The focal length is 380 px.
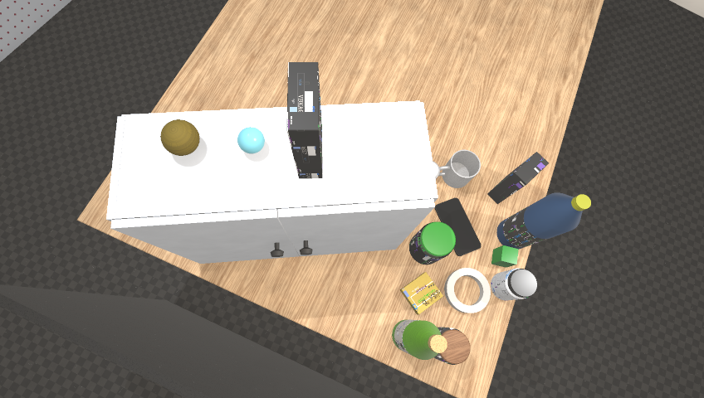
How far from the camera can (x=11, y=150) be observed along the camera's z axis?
1.922 metres

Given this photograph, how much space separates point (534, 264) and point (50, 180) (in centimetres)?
243.0

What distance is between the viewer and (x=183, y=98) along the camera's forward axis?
3.674 feet

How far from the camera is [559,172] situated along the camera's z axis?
2027 mm

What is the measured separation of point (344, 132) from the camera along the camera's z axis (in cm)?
65.0

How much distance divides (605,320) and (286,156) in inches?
74.11

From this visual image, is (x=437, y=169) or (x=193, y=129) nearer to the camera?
(x=193, y=129)

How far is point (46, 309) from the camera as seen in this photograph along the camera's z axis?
2.780 feet

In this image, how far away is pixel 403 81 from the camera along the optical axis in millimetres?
1172

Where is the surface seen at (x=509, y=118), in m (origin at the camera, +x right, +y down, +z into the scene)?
(0.476, -0.242, 1.150)

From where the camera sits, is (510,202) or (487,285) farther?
(510,202)

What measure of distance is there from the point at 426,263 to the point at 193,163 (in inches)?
24.24

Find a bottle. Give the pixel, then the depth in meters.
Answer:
[418, 338], 0.736 meters

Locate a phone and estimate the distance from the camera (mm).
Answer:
(459, 225), 1036 mm

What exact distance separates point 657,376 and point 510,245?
1.413 metres

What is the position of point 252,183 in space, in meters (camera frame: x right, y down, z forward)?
(-0.161, -0.025, 0.615)

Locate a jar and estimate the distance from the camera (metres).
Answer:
(514, 284), 0.890 metres

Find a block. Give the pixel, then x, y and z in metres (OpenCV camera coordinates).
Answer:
(505,256), at (0.387, 0.146, 0.960)

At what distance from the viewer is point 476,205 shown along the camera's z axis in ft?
3.492

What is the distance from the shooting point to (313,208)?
23.93 inches

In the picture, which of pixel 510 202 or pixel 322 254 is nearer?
pixel 322 254
